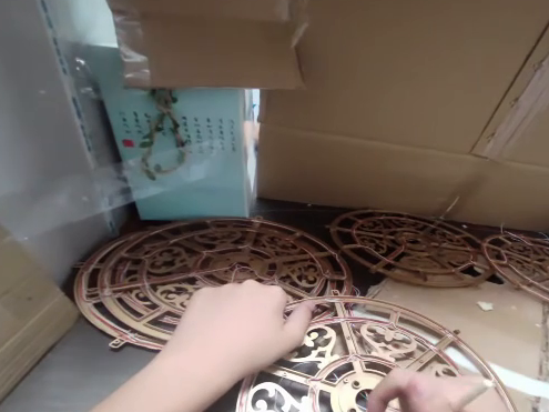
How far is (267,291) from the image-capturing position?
0.29 m

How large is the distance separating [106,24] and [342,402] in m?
0.49

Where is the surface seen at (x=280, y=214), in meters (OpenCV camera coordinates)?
(0.013, 0.019, 0.561)

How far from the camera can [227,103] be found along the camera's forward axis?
0.43 m

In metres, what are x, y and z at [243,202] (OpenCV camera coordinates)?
(-0.038, -0.004, 0.519)

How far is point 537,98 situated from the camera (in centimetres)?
44.0

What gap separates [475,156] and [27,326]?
585mm

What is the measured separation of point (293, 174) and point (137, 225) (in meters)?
0.25

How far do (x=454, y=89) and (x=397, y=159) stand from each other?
0.483ft

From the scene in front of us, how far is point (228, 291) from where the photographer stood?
0.954 feet

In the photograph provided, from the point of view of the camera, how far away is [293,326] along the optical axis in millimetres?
286

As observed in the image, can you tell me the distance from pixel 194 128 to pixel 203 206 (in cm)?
13.2

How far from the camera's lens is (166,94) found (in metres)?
0.42

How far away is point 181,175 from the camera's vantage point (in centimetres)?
47.8

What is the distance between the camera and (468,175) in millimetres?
551

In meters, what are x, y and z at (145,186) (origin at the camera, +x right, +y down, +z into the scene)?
(-0.139, -0.025, 0.448)

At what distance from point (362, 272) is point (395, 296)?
5.8 centimetres

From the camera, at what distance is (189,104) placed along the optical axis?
43.8 centimetres
